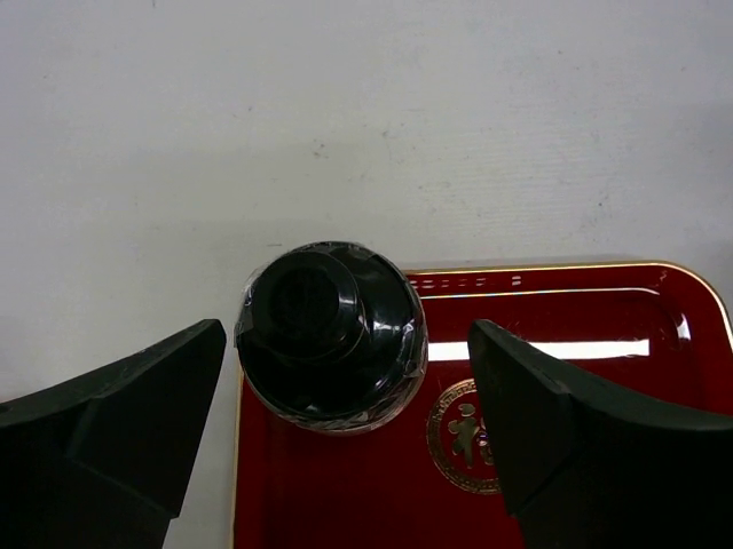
Question: How far is the tray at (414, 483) displaced sideways from the gripper fingers in centimetres? Answer in JSON. Count right as positive.
Answer: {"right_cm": 3.2}

Question: please estimate depth for the bottle
(Unit: centimetres) Answer in JSON.
Answer: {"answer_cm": 10.1}

